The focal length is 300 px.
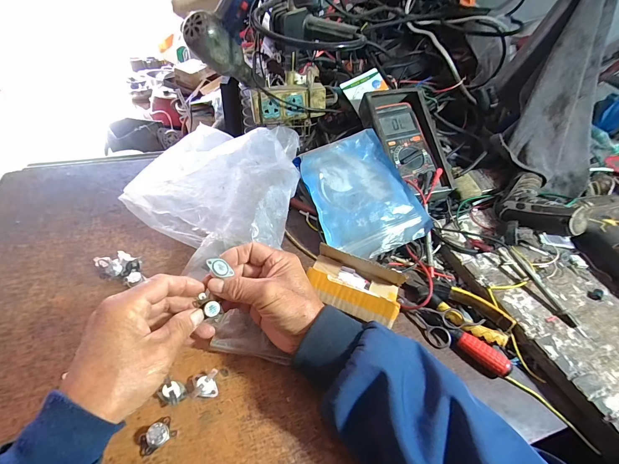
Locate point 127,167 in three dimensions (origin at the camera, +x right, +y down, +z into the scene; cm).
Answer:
(-34.1, -12.0, 56.9)

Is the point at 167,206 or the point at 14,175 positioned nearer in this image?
the point at 167,206

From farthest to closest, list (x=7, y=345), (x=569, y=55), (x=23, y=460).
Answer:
(x=569, y=55), (x=7, y=345), (x=23, y=460)

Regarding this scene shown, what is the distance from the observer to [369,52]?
0.689 metres

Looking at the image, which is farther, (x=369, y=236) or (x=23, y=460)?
(x=369, y=236)

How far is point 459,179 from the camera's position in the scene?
1.852 ft

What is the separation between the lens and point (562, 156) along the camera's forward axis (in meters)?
0.551

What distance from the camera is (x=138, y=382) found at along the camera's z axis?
0.747ft

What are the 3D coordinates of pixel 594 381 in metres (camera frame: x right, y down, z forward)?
(0.306, 0.161, 0.326)

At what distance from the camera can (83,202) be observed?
0.492m

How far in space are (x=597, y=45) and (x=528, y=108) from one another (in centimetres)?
13.4

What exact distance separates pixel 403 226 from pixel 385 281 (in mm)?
112

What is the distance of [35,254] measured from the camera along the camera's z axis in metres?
0.414

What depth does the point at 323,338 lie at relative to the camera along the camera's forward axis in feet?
0.917

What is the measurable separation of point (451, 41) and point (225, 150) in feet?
2.348

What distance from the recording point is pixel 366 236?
446mm

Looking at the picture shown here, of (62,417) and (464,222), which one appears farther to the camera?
(464,222)

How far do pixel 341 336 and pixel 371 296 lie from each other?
0.231 feet

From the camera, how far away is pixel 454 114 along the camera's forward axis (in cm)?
75.7

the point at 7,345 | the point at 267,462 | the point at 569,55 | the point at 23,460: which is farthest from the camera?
the point at 569,55

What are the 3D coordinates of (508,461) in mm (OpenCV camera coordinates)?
(150, 174, 229)

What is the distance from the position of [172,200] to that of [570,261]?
1.926ft

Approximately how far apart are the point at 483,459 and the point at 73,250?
52.1 cm
